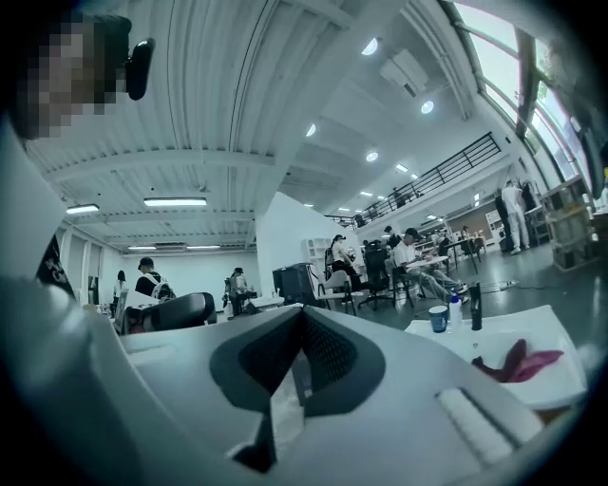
<question>More than 2 metres between the camera and the surface at x=287, y=242? Reply YES or NO.</question>
<answer>YES</answer>
<question>please estimate depth for the surface at x=229, y=167
A rough figure will do.</question>
<answer>2.1 metres</answer>
<question>What's the range from the camera to the surface at x=265, y=159? A rough figure will do.</question>
<answer>2.0 metres</answer>
<question>What's the depth of the surface at x=417, y=271 in this frame? A rough figure will do.</question>
<answer>1.7 metres</answer>
<question>The surface at x=260, y=131 or the surface at x=404, y=283, farther from camera?</question>
<answer>the surface at x=404, y=283</answer>
<question>Quick one: depth of the surface at x=416, y=302? A rough figure will do.</question>
<answer>1.8 metres</answer>
